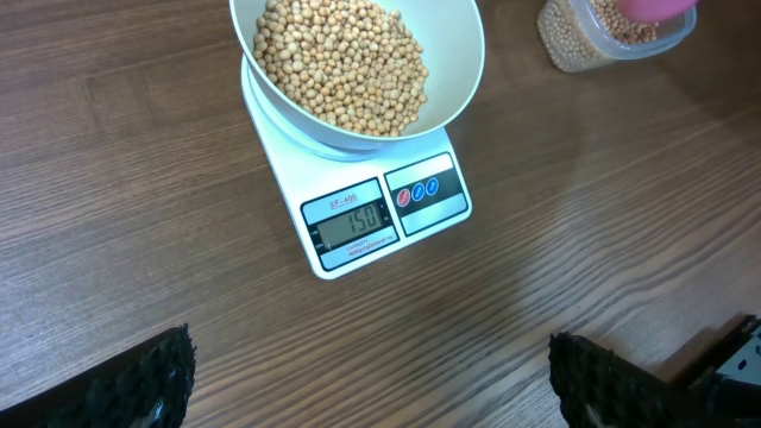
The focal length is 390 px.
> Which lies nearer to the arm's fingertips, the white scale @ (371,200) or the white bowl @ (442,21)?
The white scale.
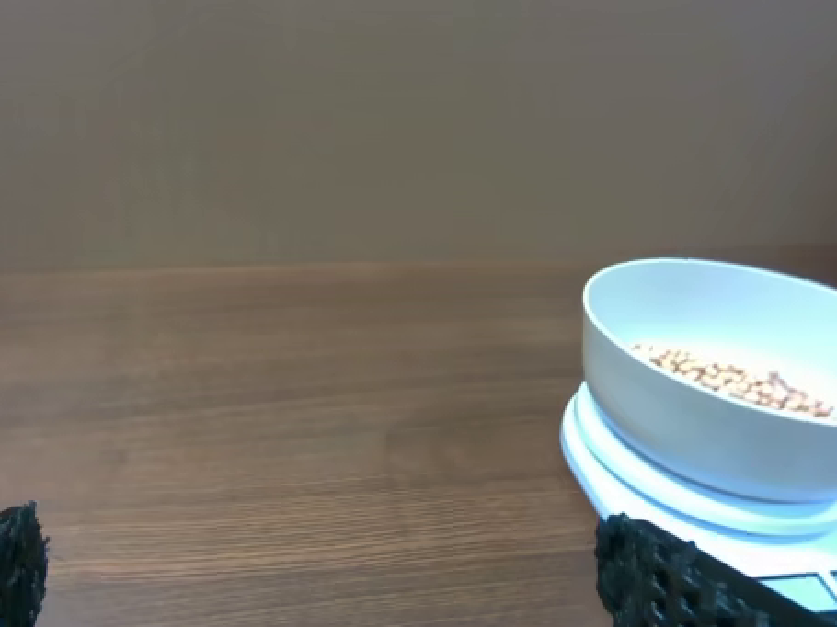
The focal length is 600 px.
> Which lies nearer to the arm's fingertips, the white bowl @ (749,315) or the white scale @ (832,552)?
The white scale.
